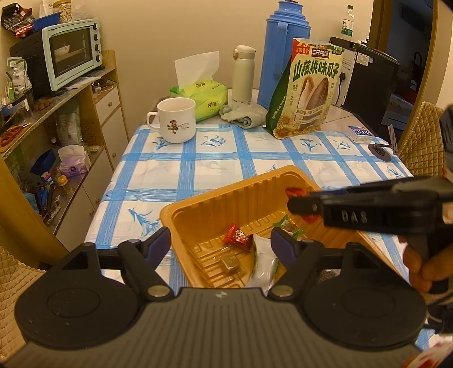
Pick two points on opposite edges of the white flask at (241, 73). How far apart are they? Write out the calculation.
Physical size ≈ 6.7 cm
Opposite edges: (232, 73), (254, 75)
Size in pixels = √((254 - 232)² + (75 - 73)²) = 22 px
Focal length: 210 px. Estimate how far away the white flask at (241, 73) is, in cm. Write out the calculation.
Distance = focal length · physical size / size in pixels = 210 · 6.7 / 22 = 64.0 cm
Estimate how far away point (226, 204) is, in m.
0.271
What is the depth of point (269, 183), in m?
0.292
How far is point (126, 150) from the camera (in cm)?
43.9
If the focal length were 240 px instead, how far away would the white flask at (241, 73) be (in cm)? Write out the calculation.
Distance = focal length · physical size / size in pixels = 240 · 6.7 / 22 = 73.1 cm
